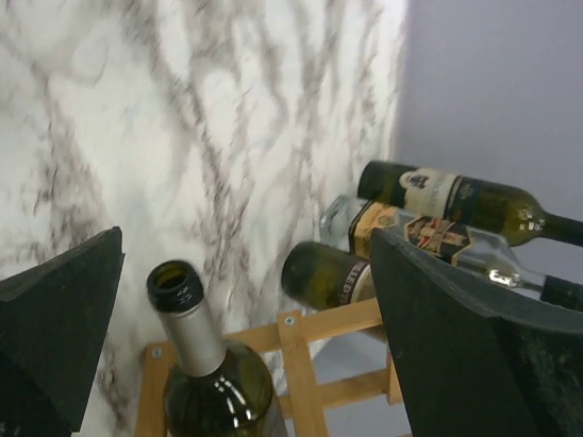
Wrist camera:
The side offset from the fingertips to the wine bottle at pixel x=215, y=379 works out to 2 cm left.
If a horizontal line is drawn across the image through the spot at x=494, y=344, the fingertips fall above it.
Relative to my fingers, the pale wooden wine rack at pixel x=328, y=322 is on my right.
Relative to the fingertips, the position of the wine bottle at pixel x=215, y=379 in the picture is lower.
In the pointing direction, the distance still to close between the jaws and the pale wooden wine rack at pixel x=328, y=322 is 5 cm.
